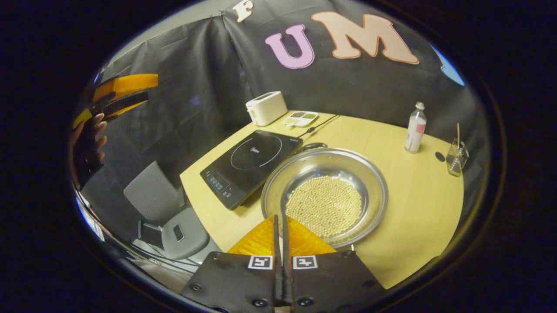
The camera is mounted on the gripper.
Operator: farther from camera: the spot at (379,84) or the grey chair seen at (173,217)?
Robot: The grey chair seen at (173,217).
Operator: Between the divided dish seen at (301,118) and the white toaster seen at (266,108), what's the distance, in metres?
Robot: Roughly 0.194 metres.
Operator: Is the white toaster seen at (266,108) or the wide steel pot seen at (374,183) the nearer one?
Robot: The wide steel pot.
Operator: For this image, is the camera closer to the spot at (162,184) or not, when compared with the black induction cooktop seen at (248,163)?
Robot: No.
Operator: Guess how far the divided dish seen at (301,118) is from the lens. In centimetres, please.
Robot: Roughly 69.3 centimetres.
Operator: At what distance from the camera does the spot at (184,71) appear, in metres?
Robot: Roughly 0.635 metres.
